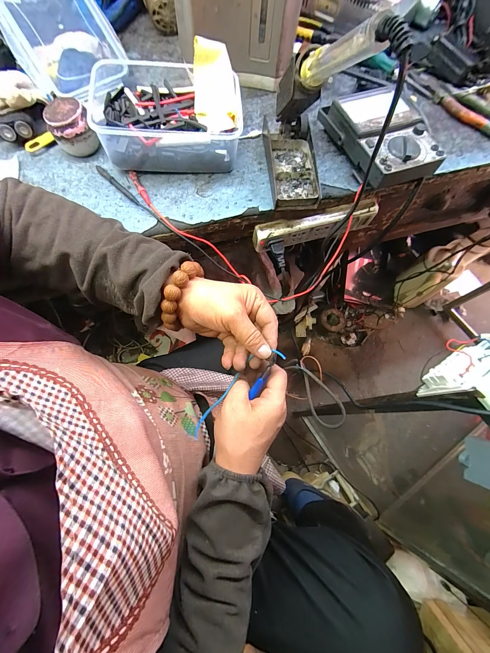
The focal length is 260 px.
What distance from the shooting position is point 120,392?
263 mm

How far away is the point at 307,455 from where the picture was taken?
3.336 feet

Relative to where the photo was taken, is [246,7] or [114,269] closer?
[114,269]

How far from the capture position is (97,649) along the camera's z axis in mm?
133

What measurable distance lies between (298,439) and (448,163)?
0.95 metres

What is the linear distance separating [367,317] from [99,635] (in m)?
1.27

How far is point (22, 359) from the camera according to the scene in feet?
0.67

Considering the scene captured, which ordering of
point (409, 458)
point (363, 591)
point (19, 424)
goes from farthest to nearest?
point (409, 458)
point (363, 591)
point (19, 424)

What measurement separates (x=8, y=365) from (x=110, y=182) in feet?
1.05

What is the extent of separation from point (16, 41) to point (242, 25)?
358mm

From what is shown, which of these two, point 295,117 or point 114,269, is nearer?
point 114,269

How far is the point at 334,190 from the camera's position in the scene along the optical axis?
0.41 m

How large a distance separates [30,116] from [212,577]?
0.66 metres

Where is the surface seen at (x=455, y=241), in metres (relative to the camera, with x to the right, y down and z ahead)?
(0.854, -0.342, 1.080)

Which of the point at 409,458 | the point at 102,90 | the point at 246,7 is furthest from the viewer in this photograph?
the point at 409,458

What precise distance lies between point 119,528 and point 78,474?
43 mm

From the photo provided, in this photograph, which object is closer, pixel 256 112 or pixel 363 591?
pixel 363 591

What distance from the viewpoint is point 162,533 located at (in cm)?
18.6

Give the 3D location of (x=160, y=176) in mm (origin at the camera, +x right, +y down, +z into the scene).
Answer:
(-132, -234, 403)

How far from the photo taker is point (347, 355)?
46.17 inches

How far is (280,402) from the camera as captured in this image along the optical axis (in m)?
0.30

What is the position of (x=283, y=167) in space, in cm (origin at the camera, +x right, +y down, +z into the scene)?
(6.1, -25.1, 41.6)

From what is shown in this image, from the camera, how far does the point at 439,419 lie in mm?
1080
